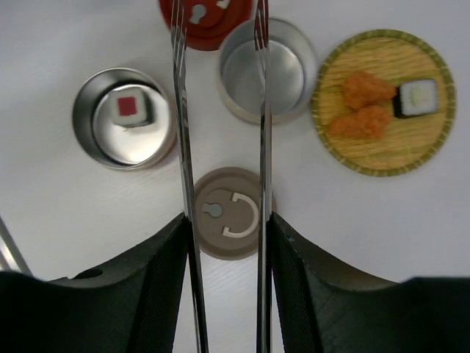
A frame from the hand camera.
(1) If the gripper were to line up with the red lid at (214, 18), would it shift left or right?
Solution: left
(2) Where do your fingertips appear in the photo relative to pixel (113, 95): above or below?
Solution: Below
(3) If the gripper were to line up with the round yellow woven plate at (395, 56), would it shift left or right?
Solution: right
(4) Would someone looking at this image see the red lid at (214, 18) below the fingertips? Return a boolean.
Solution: False
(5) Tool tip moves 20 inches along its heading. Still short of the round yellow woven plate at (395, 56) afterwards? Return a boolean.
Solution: False
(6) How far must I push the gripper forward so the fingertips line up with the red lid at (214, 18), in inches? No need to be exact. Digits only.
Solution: 11
